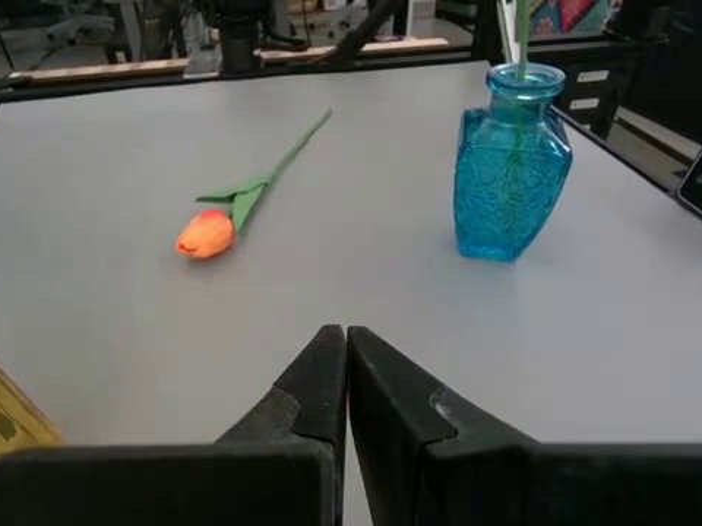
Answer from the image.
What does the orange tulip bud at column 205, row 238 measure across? 44 millimetres.
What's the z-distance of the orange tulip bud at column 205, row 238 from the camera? 341 millimetres.
